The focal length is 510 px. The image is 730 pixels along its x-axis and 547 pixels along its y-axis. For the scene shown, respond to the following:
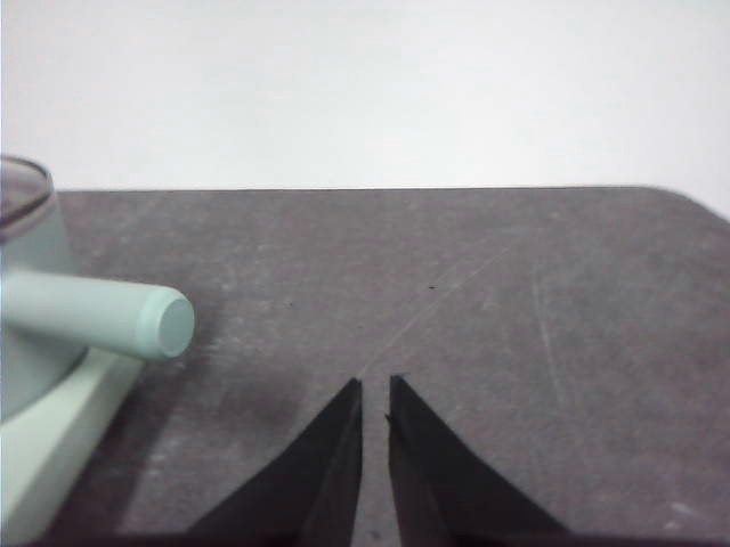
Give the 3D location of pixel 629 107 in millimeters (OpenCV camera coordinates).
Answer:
(340, -220, 691)

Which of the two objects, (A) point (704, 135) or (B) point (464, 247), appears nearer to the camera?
(B) point (464, 247)

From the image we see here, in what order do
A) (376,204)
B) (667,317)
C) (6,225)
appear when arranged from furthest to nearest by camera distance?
(376,204) → (667,317) → (6,225)

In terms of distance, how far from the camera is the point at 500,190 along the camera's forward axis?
0.727 metres

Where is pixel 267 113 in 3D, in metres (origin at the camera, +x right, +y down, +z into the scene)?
(-0.141, -0.210, 0.683)

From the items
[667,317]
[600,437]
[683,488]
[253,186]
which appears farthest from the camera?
[253,186]

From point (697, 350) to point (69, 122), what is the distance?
754 millimetres

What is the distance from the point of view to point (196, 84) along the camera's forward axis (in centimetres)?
66.4

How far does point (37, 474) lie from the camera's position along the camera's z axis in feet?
0.709

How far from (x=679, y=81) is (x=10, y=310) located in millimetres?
765

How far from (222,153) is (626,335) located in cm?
54.9

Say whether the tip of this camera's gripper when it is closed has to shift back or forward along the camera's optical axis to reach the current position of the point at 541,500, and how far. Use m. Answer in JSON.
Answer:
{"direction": "forward", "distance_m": 0.146}

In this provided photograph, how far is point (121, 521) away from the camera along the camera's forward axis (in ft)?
0.844

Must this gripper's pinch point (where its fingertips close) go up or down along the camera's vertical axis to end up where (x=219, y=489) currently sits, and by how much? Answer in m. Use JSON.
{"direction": "down", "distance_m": 0.086}

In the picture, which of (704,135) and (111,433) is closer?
(111,433)

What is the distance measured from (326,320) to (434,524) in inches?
13.84

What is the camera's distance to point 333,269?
50.7 cm

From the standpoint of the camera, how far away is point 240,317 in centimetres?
42.8

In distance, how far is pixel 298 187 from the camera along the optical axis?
2.407 ft

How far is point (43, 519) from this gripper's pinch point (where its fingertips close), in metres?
0.189

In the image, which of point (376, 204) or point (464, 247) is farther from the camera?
point (376, 204)

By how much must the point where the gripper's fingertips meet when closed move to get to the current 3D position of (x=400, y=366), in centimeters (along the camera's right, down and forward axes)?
(1.8, 3.9, 24.6)

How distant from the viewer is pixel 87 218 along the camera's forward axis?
62.8cm

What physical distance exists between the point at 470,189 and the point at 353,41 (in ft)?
0.827

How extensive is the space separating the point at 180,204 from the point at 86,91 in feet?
0.609

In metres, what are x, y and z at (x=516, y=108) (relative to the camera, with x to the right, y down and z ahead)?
(0.189, -0.217, 0.688)

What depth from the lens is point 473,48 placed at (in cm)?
65.1
